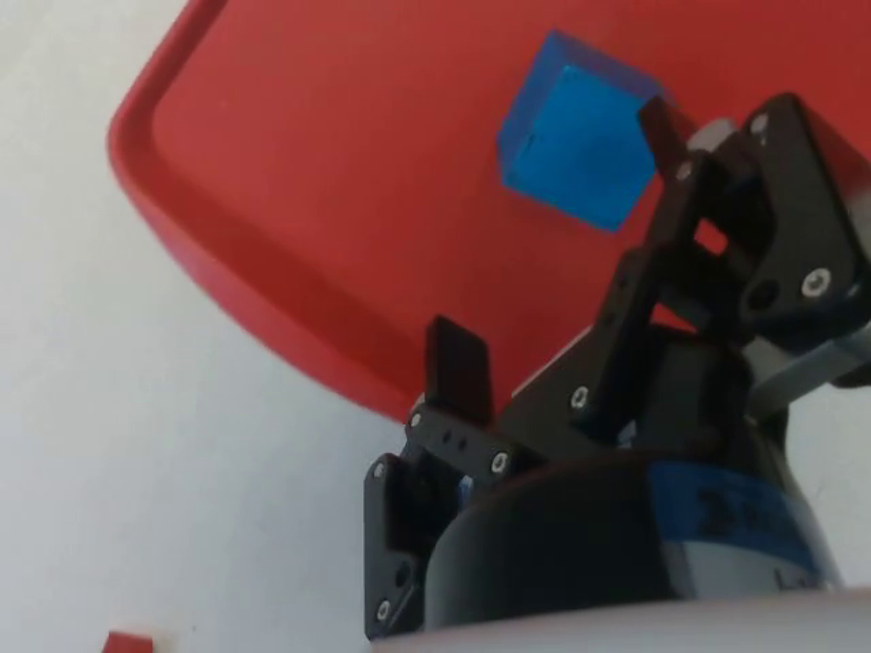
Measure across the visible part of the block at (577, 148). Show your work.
True span ≈ 5.7 cm
Endpoints: (549, 205), (620, 64)
Span in pixels = sqrt((620 - 549)^2 + (205 - 64)^2) = 158 px
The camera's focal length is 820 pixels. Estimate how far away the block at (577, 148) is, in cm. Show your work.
Depth = focal length * true span / span in pixels = 820 * 5.7 / 158 = 29.6 cm
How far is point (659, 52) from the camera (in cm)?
32.2
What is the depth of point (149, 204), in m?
0.344
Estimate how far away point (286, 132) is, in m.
0.343
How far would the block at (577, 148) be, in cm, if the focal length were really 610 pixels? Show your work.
Depth = focal length * true span / span in pixels = 610 * 5.7 / 158 = 22.0 cm
